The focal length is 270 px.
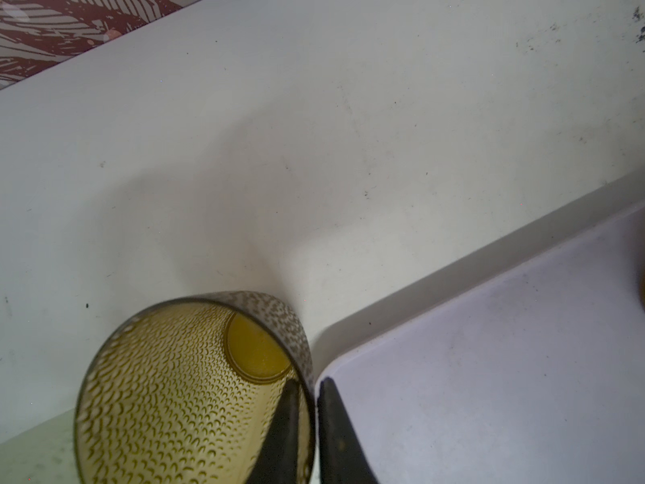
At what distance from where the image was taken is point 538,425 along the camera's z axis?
0.17 metres

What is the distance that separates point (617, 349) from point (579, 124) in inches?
5.08

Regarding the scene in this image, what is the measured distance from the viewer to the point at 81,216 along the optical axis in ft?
0.61

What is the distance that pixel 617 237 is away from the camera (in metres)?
0.17

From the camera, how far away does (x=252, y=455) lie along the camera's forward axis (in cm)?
11.3

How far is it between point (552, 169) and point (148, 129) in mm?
273

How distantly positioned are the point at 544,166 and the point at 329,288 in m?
0.15

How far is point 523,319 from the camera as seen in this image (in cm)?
17.2

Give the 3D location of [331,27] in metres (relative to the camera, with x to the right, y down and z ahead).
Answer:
(0.005, -0.141, 0.189)

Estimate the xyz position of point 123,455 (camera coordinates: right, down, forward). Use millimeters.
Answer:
(-67, 66, 89)

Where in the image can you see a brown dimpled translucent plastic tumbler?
[173, 398]

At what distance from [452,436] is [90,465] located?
180 mm

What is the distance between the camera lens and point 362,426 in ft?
0.57

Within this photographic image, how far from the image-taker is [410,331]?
0.17 metres

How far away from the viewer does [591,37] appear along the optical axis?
18.3 centimetres
